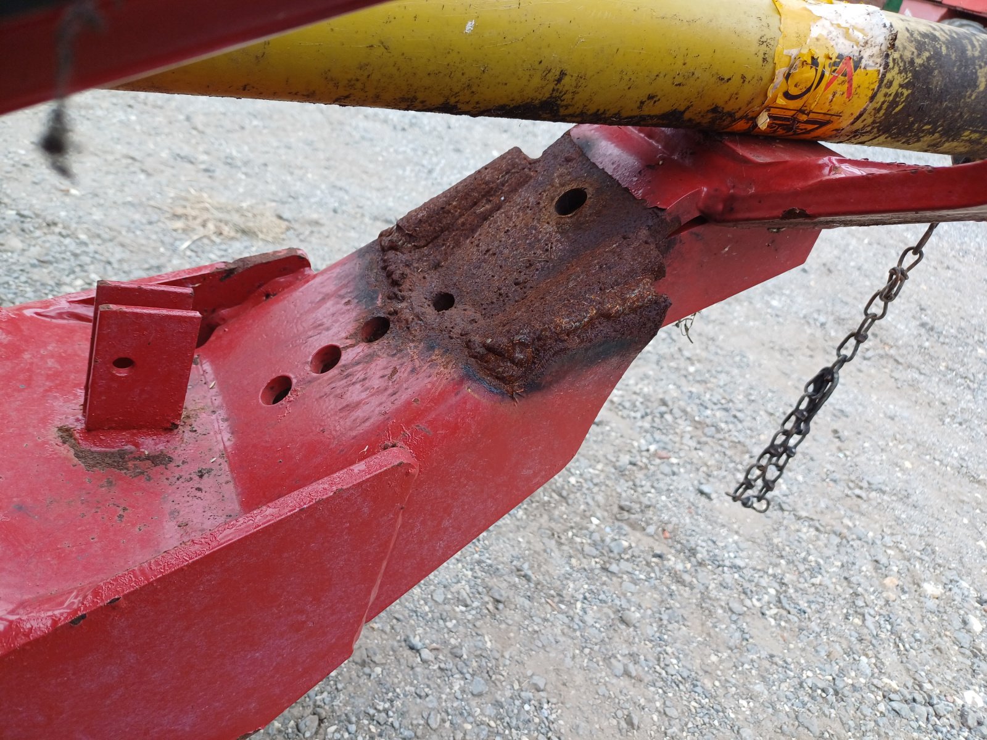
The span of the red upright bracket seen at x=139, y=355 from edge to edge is 7.1 cm.
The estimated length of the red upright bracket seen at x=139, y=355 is 10.0 cm.
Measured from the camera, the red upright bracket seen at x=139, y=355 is 79.8 cm away.
